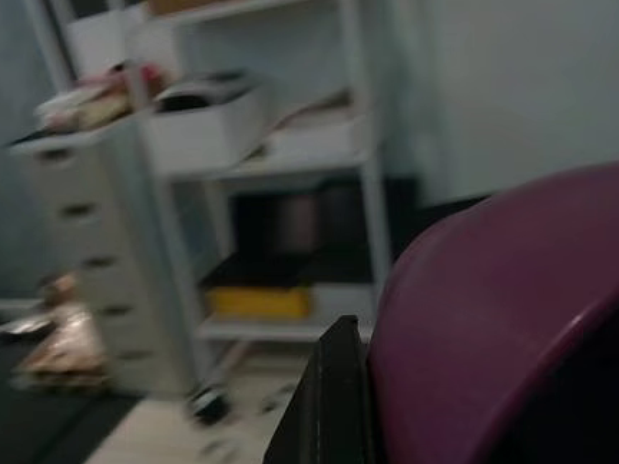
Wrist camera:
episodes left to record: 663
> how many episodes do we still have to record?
663 episodes
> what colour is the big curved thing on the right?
It's a dark pinkish purple.
> How far do you reckon the spot at column 410, row 420 is from the purple bowl at column 565, row 350? Use cm. Return JSON.
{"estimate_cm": 1.9}
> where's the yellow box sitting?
on the rack's bottom shelf
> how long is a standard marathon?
about 42.2 km
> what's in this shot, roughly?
A blurry, dim view of a room with a drawer unit and a loaded shelving rack, with a large smooth curved object close up on the right.
> Is the distance from the camera to the spot at column 275, row 145 greater than the distance to the purple bowl at column 565, row 350? Return JSON.
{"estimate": true}
